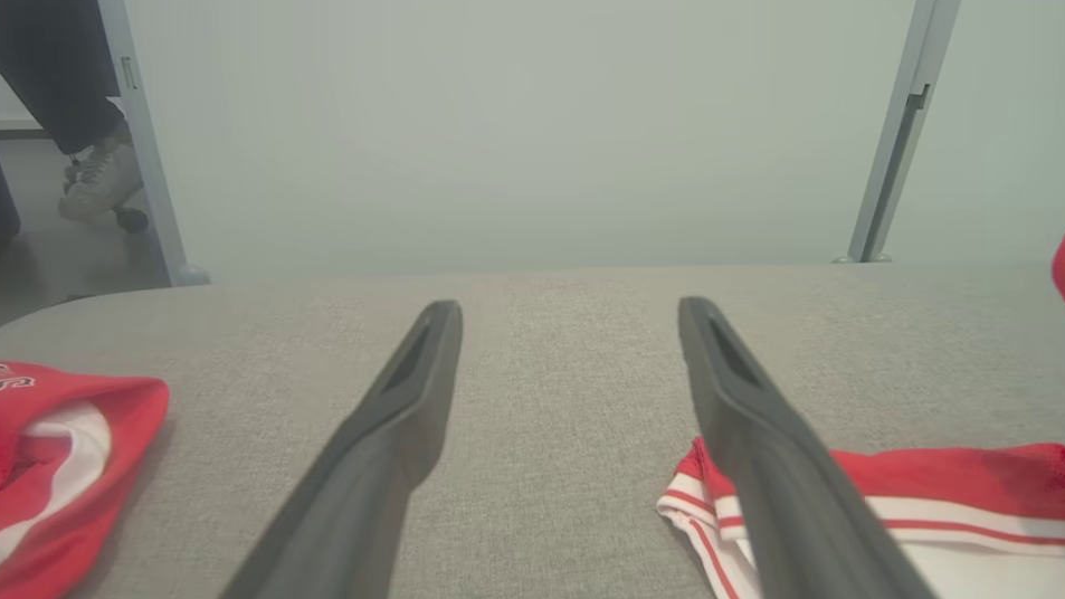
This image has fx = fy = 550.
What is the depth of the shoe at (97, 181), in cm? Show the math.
Physical size ≈ 13.7 cm
Opposite edges: (86, 158), (110, 209)
Apparent size = √((110 - 86)² + (209 - 158)²) = 56 px
Distance = focal length × physical size / apparent size = 550 × 13.7 / 56 = 134.6 cm
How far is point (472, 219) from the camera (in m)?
0.754
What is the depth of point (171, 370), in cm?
31.5
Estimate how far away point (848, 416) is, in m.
0.294
